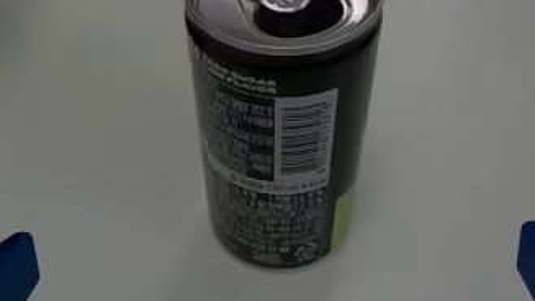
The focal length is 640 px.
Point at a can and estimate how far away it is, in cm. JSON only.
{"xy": [282, 95], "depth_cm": 16.1}
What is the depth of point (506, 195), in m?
0.247
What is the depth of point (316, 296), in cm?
21.7
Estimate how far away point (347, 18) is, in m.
0.161
